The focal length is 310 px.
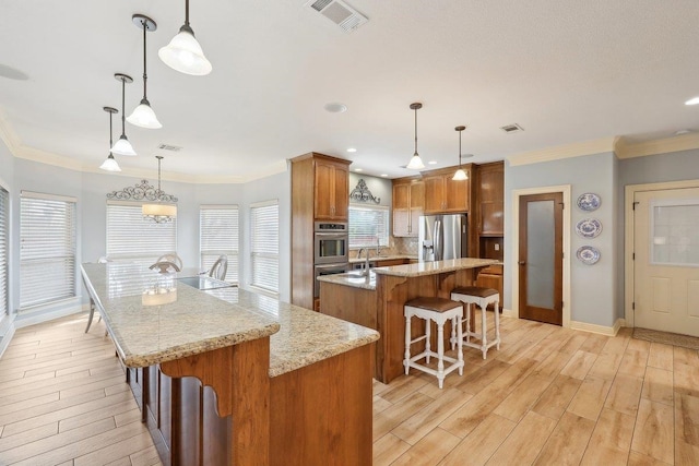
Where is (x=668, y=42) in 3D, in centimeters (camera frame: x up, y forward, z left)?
(126, 205, -211)

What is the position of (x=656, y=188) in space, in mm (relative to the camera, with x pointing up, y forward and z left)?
(609, 4219, -4181)

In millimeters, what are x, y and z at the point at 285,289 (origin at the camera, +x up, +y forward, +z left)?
(-1010, 5520, 1137)

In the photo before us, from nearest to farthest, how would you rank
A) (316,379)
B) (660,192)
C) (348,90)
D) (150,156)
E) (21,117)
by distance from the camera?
1. (316,379)
2. (348,90)
3. (21,117)
4. (660,192)
5. (150,156)

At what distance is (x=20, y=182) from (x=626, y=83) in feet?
24.3

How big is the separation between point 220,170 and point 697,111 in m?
6.96

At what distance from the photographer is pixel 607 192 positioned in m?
4.13

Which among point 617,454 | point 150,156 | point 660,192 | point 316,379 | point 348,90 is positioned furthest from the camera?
point 150,156

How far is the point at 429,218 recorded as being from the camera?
5973 millimetres

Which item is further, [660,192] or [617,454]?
[660,192]

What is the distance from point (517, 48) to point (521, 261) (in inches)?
144

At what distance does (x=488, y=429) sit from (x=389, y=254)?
486cm

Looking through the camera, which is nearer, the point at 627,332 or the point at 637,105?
the point at 637,105

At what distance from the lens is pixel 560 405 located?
2498 millimetres

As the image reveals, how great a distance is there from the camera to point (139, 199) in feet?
20.1

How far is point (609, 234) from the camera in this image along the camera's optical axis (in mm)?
4125

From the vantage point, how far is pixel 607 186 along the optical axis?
412 centimetres

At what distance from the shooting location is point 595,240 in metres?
4.24

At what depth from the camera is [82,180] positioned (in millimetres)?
5473

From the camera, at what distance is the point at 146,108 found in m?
1.91

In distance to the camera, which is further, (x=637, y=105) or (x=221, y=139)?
(x=221, y=139)

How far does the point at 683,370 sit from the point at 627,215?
2.22m

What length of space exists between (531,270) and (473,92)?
10.7 ft
